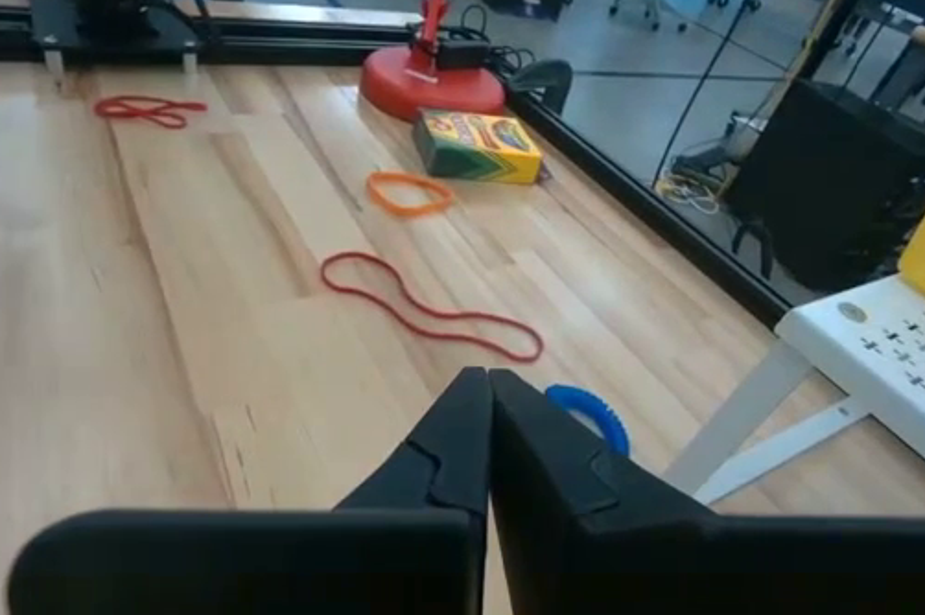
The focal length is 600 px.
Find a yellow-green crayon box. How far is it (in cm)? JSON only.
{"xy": [478, 148], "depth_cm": 49.3}
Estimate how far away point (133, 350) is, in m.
0.30
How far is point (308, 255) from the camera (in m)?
0.39
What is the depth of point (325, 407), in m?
0.30
